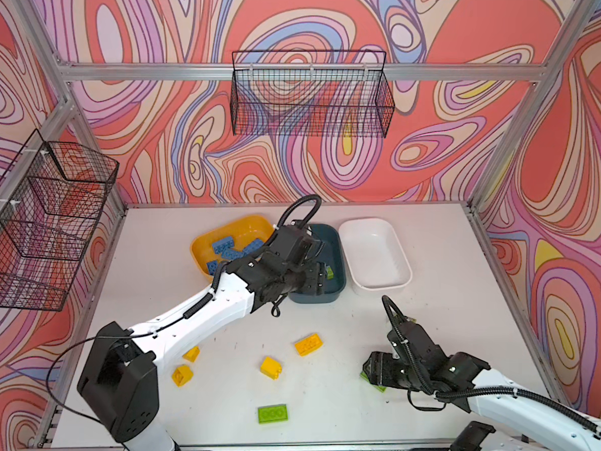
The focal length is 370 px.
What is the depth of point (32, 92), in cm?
85.5
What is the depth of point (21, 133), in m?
0.79
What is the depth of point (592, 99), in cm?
81.1
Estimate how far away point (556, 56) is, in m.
0.90
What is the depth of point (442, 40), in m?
0.90
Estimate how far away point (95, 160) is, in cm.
87.4
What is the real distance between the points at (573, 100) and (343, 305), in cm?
73.3
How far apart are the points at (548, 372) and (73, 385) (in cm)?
115.3
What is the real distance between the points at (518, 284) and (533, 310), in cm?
10.3
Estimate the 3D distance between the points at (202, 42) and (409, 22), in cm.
49.5
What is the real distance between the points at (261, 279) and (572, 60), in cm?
91.9
